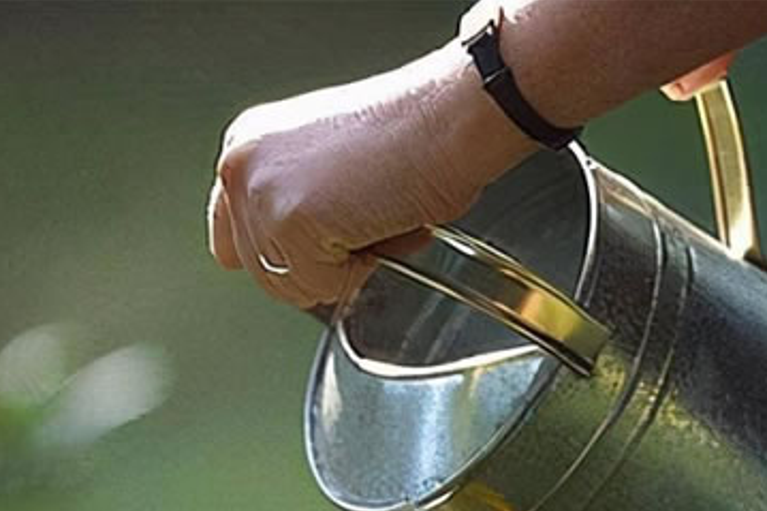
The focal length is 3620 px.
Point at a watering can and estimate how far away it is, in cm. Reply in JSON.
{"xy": [595, 456], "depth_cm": 134.5}
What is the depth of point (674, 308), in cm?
135.9
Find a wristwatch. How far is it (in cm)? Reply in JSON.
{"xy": [509, 88], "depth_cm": 126.5}
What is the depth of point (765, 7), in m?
1.25
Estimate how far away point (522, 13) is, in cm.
126.1
